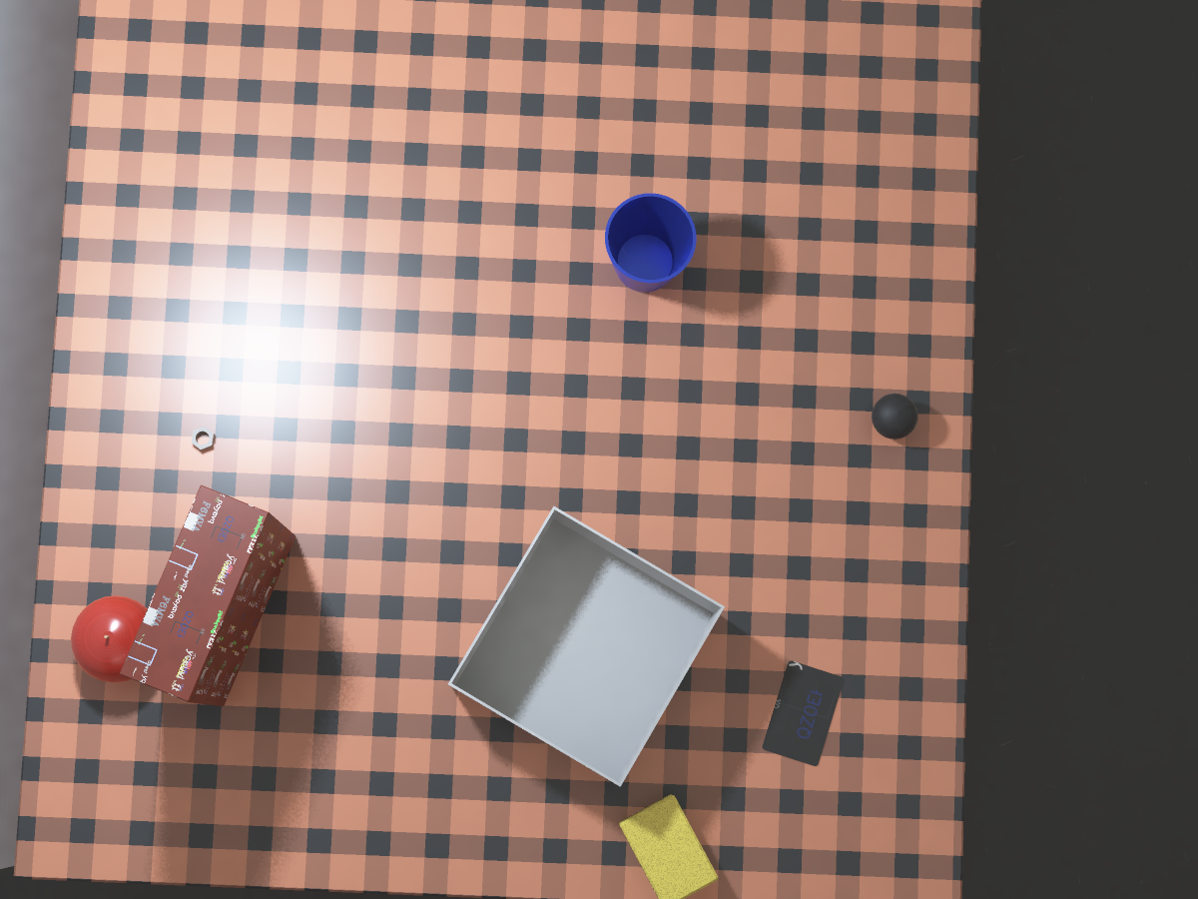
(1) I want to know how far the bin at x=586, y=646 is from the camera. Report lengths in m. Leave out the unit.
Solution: 2.1
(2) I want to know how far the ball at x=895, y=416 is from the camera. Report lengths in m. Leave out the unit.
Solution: 2.1
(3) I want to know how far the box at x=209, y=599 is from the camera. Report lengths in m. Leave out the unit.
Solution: 1.9
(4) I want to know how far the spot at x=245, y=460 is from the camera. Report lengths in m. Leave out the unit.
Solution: 2.1
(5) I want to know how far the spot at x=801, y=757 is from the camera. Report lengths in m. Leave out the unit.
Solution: 2.1
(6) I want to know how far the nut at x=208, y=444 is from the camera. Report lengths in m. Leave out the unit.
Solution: 2.1
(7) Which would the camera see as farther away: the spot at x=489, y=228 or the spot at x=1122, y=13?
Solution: spot at x=1122, y=13
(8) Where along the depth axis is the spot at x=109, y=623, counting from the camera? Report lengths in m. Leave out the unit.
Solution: 2.0
